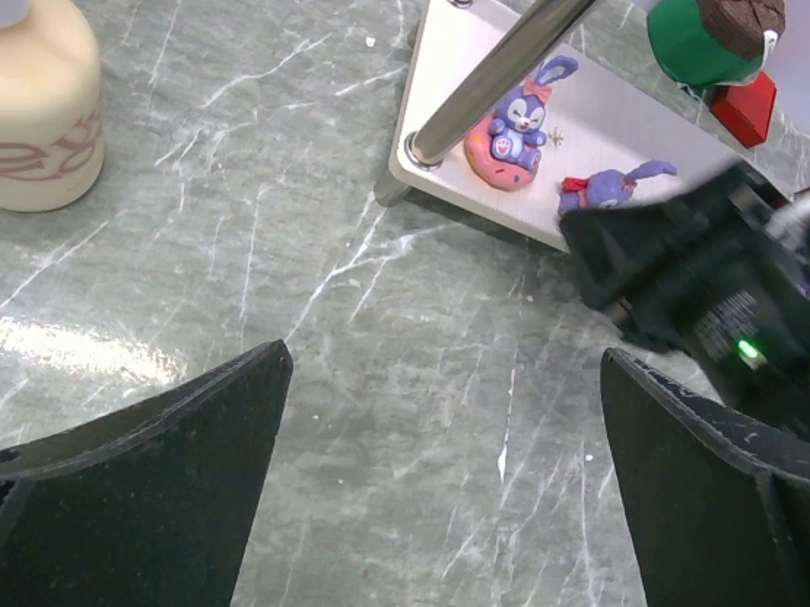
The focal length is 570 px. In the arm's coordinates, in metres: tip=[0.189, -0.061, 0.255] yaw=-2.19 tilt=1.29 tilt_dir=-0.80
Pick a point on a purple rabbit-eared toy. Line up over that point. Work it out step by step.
Purple rabbit-eared toy: pixel (517, 123)
Where the gripper would land: (238, 437)
Error right in the image ~ 0.133 m
Error up in the image ~ 0.214 m
Image right, in the arm's axes = (cos(yaw), sin(yaw)) = (cos(-2.19), sin(-2.19)) = (-0.580, -0.814)
Image up, in the arm's axes = (-sin(yaw), cos(yaw)) = (0.814, -0.580)
Move = error right * image right + error up * image up = 0.133 * (-0.580, -0.814) + 0.214 * (0.814, -0.580) = (0.097, -0.232) m
Target = tip + move = (0.189, -0.061) + (0.097, -0.232) = (0.286, -0.293) m
Distance to move = sqrt(0.097**2 + (-0.232)**2) = 0.251 m
Lined up before the move (within 0.02 m)? 0.251 >= 0.02, so no
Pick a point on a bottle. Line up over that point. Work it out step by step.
Bottle: pixel (50, 54)
Where the gripper would land: (238, 437)
Error right in the image ~ -0.122 m
Error up in the image ~ 0.139 m
Image right, in the arm's axes = (cos(yaw), sin(yaw)) = (cos(-2.19), sin(-2.19)) = (-0.580, -0.814)
Image up, in the arm's axes = (-sin(yaw), cos(yaw)) = (0.814, -0.580)
Move = error right * image right + error up * image up = -0.122 * (-0.580, -0.814) + 0.139 * (0.814, -0.580) = (0.184, 0.019) m
Target = tip + move = (0.189, -0.061) + (0.184, 0.019) = (0.373, -0.042) m
Distance to move = sqrt(0.184**2 + 0.019**2) = 0.185 m
Lined up before the move (within 0.02 m)? 0.185 >= 0.02, so no
